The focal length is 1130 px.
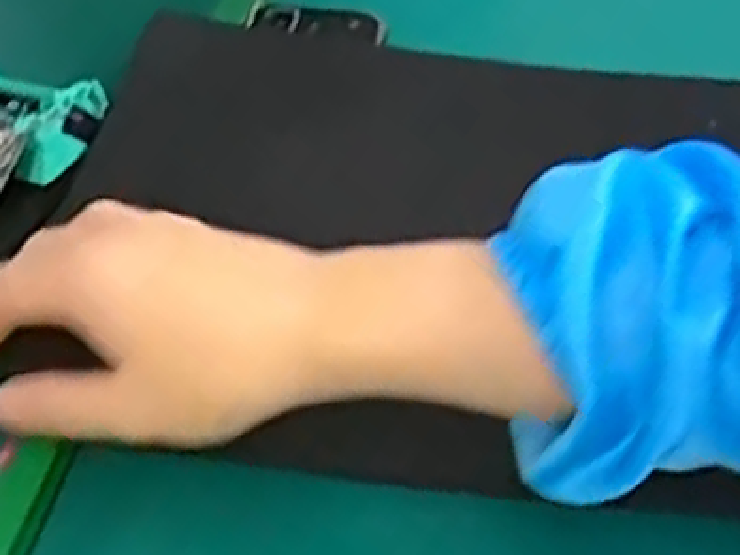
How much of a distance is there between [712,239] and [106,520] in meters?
0.260

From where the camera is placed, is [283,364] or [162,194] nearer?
[283,364]

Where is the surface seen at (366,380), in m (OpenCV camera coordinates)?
(-0.001, 0.033, 0.369)

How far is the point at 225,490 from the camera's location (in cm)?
46.3

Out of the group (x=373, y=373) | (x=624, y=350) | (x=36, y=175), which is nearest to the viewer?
(x=624, y=350)

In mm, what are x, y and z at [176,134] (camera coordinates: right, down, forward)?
(-94, -70, 550)

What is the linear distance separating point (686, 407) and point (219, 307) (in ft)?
0.497

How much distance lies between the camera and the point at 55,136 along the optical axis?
20.22 inches

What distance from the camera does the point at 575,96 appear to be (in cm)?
56.4

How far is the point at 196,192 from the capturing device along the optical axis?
0.551 metres

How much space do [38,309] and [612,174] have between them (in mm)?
201

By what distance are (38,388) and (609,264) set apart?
20.9cm

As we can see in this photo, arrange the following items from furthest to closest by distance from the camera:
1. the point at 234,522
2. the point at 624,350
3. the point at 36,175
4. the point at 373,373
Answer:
1. the point at 36,175
2. the point at 234,522
3. the point at 373,373
4. the point at 624,350

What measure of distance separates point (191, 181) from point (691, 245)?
0.286 m

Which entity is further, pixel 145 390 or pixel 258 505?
pixel 258 505

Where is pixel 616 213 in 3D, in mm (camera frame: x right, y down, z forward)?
(75, -19, 338)

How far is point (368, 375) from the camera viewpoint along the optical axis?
0.369 m

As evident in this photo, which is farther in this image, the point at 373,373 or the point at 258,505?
the point at 258,505

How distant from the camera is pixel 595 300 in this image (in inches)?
13.02

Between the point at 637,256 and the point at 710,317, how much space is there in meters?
0.027

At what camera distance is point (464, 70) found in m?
0.572

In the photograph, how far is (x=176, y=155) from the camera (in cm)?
54.8

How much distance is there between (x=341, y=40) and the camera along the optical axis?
580mm
